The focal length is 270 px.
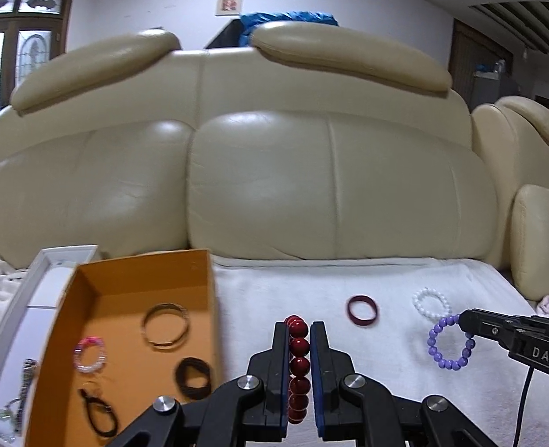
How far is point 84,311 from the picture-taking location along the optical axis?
28.9 cm

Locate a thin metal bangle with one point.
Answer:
[165, 326]

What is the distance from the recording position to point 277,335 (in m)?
0.105

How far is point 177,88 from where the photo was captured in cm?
52.0

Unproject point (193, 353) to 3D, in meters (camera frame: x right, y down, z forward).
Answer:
(-0.092, 0.140, 0.264)

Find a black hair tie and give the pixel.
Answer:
(193,376)

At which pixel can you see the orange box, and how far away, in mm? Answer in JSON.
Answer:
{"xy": [119, 275], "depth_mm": 320}

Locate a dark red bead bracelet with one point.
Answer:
[299, 365]

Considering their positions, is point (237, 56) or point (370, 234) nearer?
point (370, 234)

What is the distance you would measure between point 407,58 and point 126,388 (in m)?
0.800

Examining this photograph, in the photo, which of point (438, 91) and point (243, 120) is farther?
point (438, 91)

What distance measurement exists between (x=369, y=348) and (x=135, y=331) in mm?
288

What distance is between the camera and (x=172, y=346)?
10.58 inches

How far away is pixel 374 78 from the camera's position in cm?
54.3

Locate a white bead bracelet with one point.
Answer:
[432, 304]

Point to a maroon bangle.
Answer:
[363, 310]

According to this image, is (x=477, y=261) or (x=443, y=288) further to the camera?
(x=477, y=261)

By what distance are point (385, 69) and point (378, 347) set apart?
58.0cm

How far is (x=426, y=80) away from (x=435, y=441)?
726mm

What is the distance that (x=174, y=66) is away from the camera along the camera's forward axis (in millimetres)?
517

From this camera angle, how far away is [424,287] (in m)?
0.381

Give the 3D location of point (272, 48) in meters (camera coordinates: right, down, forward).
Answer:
(-0.011, -0.388, 0.504)

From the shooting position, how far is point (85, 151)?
43.9 centimetres
